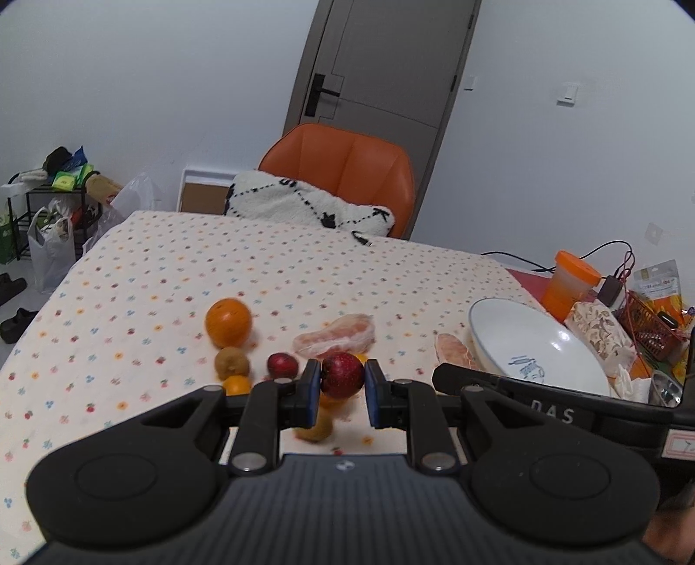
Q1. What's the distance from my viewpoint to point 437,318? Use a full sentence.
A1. Point 437,318 appears at a camera distance of 38.2 centimeters.

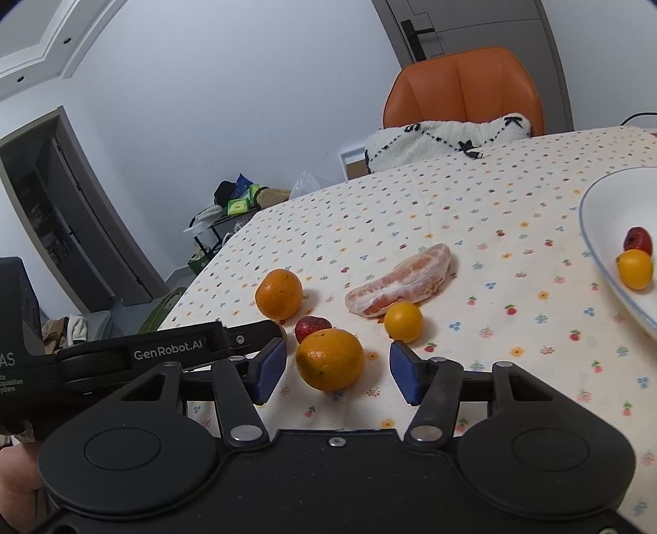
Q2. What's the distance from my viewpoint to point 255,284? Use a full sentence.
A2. Point 255,284 appears at a camera distance of 32.4 centimeters.

